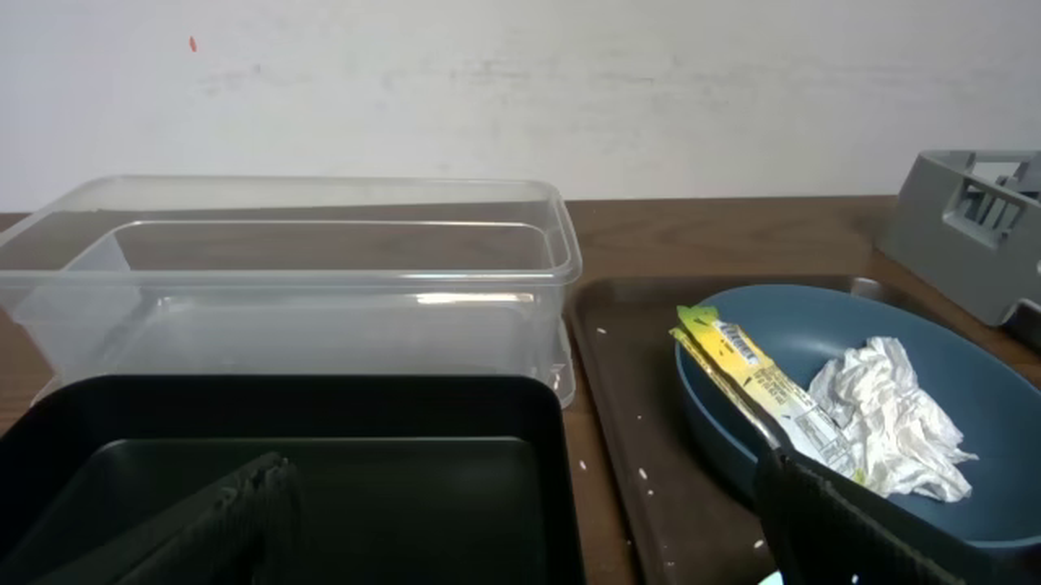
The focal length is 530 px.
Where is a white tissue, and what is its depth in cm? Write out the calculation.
Location: (898, 428)
Opposite edges: (845, 353), (938, 498)
Size in the image = √((938 - 845)² + (498 - 353)²) = 172 px
Actual size ≈ 9.4 cm
Distance from the camera = focal length · actual size / size in the image = 530 · 9.4 / 172 = 29.0 cm
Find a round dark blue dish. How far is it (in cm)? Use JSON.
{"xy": [807, 322], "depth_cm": 37.5}
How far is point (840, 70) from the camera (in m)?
0.588
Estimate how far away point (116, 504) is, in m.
0.262
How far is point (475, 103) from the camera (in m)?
0.551
